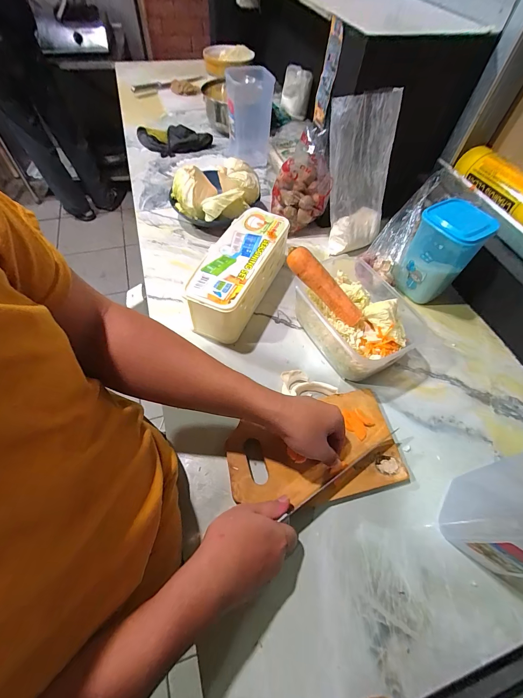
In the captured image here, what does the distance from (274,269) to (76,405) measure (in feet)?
1.402

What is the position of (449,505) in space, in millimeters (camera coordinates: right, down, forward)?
(241, 201, 394)

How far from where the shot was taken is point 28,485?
7.28 inches

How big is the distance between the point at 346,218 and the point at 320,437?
1.503 feet

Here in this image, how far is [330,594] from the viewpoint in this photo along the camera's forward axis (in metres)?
0.344

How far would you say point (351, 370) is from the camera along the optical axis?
456mm

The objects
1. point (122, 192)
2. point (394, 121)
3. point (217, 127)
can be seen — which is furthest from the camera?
point (122, 192)

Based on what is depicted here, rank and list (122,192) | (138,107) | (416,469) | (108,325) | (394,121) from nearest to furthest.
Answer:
1. (108,325)
2. (416,469)
3. (394,121)
4. (138,107)
5. (122,192)

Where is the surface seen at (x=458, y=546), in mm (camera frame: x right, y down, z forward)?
(237, 238, 368)

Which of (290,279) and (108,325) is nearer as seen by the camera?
(108,325)

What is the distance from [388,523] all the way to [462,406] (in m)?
0.219

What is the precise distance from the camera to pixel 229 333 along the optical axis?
0.526 m

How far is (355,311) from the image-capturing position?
1.520ft

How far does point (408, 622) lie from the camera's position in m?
0.333

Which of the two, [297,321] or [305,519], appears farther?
[297,321]

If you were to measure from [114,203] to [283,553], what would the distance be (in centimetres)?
237.5

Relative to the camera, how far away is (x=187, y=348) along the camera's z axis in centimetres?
35.0

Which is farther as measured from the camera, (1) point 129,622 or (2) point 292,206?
(2) point 292,206

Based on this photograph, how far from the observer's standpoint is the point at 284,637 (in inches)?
12.69

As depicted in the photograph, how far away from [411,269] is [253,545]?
19.93 inches

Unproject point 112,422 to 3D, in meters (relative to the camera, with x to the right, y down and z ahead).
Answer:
(-0.139, 0.068, 0.285)

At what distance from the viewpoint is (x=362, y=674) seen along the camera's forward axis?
1.016ft

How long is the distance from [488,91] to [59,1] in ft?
6.956
